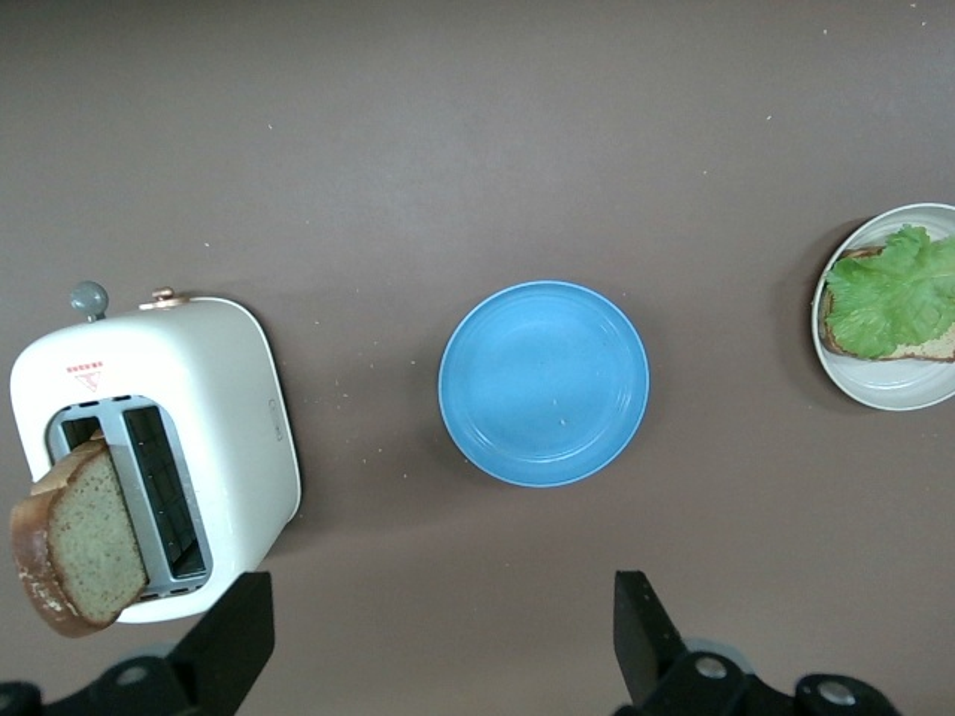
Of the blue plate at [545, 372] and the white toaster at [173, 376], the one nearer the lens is the white toaster.
